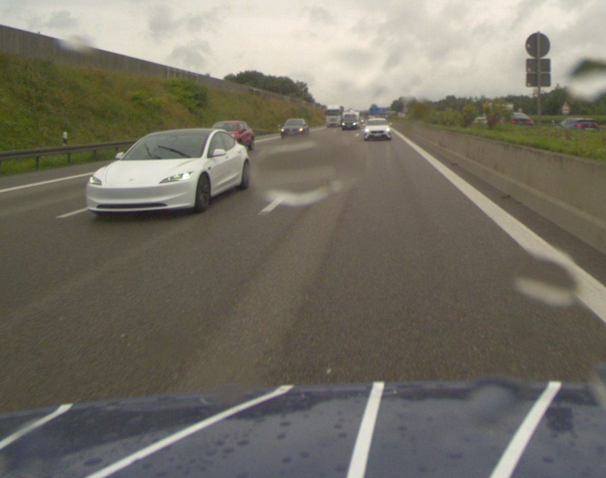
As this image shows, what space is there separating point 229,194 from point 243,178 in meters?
0.87

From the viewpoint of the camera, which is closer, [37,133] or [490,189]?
[490,189]

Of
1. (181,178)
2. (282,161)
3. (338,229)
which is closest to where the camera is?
(338,229)

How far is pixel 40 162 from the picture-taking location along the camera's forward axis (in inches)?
982

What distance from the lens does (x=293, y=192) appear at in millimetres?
12065

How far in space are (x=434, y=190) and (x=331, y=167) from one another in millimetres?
6341

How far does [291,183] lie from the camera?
13.5 metres

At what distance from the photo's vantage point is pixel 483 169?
11922 mm

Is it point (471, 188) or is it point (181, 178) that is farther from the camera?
point (471, 188)

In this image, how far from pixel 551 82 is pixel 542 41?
4.03 feet

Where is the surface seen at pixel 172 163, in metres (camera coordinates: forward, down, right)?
(10.34, -1.48, -2.40)

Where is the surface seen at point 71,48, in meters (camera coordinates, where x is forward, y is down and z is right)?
(43.66, -15.72, -18.59)

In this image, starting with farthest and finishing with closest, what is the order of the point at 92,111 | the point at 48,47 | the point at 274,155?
the point at 48,47 > the point at 92,111 > the point at 274,155

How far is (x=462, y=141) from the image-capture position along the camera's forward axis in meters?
15.2

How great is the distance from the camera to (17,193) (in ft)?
47.7

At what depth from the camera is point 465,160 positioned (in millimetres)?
14362

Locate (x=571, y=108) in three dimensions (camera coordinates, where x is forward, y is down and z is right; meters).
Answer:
(59.70, -15.87, 34.02)

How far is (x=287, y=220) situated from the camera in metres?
8.89

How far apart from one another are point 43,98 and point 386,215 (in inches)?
1197

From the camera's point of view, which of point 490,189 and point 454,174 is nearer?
point 490,189

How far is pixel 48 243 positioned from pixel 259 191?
513 centimetres

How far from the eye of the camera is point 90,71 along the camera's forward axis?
43086 millimetres

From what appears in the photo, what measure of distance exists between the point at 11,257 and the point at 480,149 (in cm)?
966
